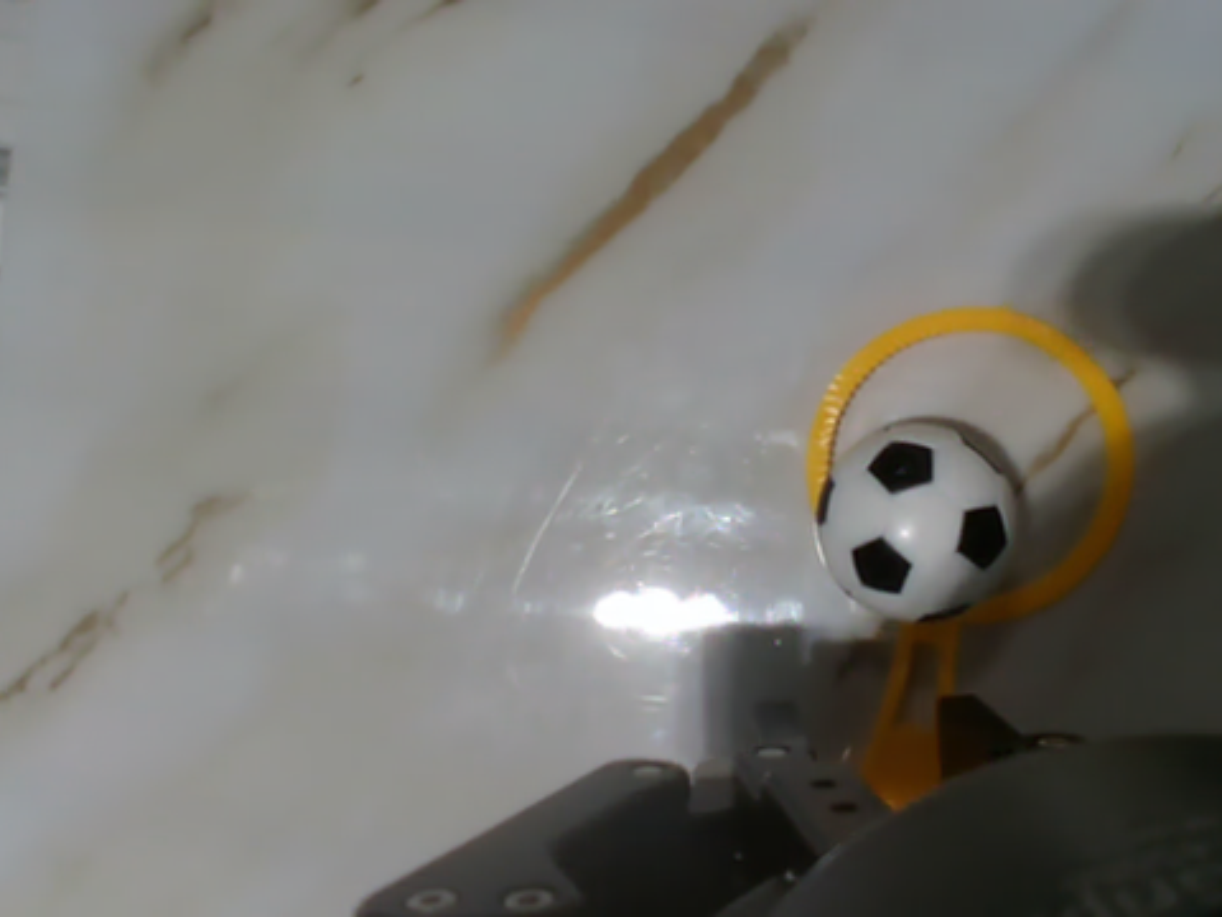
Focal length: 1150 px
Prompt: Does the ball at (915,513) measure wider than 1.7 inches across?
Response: No

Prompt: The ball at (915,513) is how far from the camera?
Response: Approximately 7.6 inches

